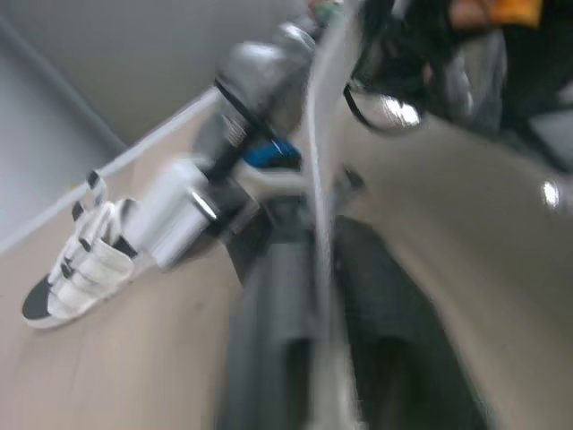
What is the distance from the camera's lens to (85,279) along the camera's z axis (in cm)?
34.2

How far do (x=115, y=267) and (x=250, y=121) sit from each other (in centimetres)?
24.7

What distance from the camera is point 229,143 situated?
0.180 m

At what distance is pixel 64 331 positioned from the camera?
389mm

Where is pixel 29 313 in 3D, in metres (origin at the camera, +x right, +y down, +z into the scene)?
(-0.292, 0.112, 0.390)

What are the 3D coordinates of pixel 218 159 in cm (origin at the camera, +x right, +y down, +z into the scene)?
(-3.5, -2.7, 17.4)

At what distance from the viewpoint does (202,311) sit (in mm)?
290

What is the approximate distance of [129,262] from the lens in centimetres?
34.6

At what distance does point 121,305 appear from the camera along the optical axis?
365 mm

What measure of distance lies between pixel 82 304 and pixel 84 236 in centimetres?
7.0

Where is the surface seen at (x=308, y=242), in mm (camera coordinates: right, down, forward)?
(4, 6, 75)

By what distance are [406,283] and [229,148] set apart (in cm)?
13.2

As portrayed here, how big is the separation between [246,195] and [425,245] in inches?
4.85

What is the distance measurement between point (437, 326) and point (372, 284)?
0.014m

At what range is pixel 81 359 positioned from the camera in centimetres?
33.5

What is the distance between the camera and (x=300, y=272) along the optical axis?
0.068 m

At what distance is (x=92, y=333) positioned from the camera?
358mm
